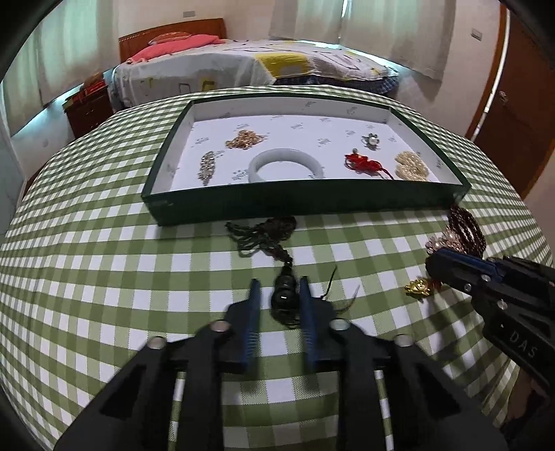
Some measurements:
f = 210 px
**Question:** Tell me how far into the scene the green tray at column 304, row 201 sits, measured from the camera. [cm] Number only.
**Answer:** 15.5

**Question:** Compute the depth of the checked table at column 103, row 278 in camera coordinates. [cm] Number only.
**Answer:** 12.1

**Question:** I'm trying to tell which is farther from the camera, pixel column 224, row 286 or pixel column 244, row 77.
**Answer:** pixel column 244, row 77

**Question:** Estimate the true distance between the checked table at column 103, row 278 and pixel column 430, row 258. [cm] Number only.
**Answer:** 24.4

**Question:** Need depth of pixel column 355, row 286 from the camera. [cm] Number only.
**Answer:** 13.5

